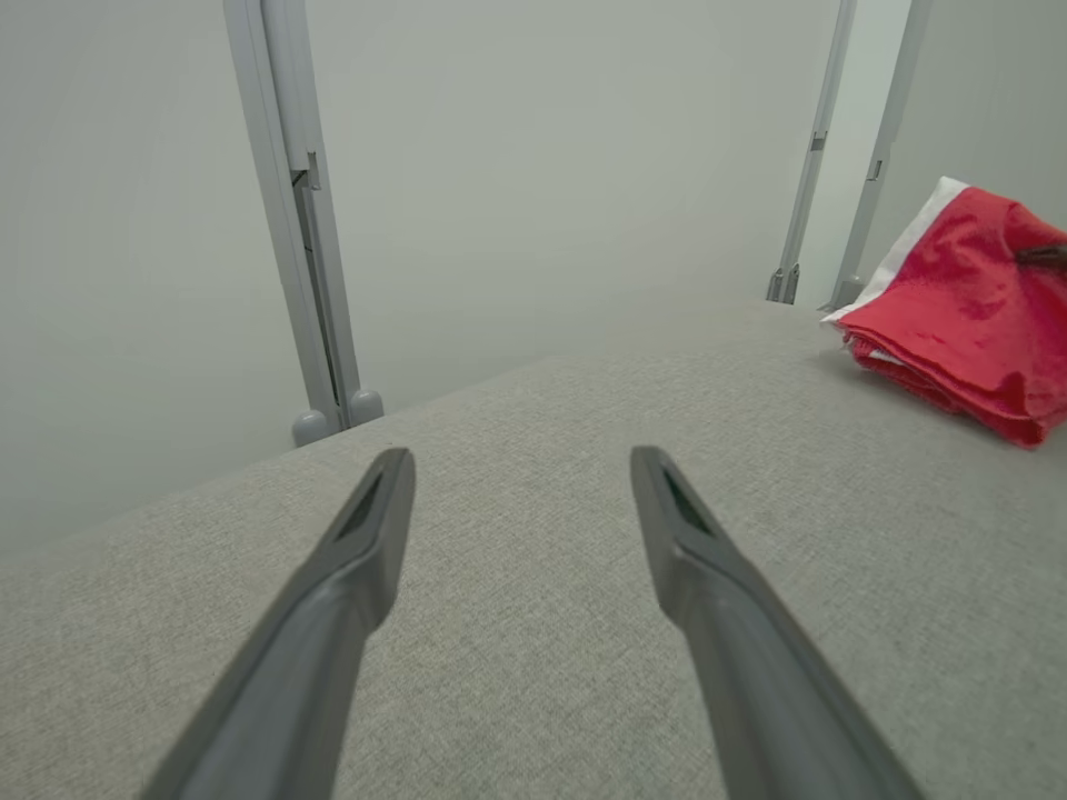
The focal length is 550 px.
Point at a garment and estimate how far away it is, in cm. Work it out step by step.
Position in the image: (1010, 340)
Opposite edges: (947, 412), (1059, 230)
Apparent size = √((1059 - 947)² + (412 - 230)²) = 214 px
Real size ≈ 13.2 cm
Distance from the camera = focal length × real size / apparent size = 550 × 13.2 / 214 = 33.9 cm
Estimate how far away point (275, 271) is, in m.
0.53
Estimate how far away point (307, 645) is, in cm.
6.4
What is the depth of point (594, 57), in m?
0.67
